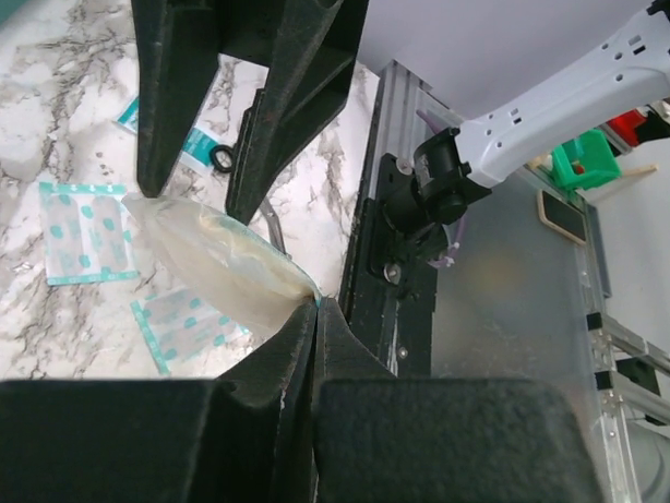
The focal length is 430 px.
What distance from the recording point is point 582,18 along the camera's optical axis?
2.030 feet

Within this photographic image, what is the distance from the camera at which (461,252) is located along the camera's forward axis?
642 millimetres

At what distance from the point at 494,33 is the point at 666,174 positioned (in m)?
2.27

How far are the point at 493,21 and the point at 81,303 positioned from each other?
66.6 centimetres

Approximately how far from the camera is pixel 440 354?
21.12 inches

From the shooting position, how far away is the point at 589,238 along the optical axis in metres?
0.92

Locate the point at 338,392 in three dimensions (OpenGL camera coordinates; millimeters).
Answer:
(0, -11, -33)

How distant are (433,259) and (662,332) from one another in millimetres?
2141

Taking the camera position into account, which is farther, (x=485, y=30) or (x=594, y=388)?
(x=594, y=388)

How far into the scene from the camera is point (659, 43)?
0.32 m

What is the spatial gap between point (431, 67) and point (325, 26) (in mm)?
665

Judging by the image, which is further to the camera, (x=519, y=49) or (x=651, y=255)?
(x=651, y=255)

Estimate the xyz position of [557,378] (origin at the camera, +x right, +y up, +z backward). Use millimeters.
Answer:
(351, -200, -665)

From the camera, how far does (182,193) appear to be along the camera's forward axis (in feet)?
1.38

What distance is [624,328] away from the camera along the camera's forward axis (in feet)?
2.68

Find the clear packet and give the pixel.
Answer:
(222, 264)

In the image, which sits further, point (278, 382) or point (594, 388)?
point (594, 388)

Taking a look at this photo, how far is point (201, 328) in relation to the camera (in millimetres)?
382
